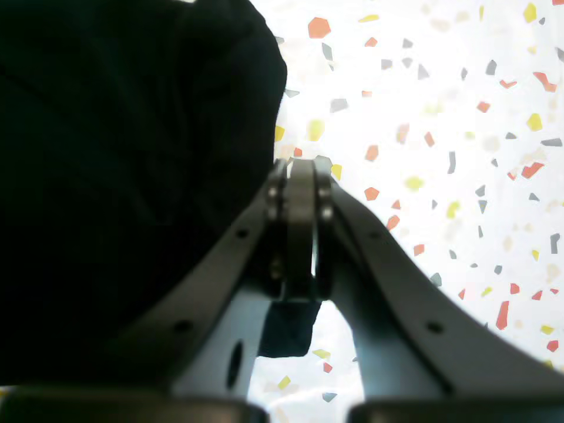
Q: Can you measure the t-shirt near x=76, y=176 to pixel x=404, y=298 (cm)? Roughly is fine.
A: 17
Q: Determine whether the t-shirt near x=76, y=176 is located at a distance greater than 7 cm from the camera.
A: Yes
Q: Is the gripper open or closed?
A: The gripper is closed.
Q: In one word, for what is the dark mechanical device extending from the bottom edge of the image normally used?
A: Grasping
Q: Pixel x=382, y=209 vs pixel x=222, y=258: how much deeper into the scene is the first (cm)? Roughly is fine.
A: 12
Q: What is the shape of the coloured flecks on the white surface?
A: The flecks are irregular, mostly angular polygons.
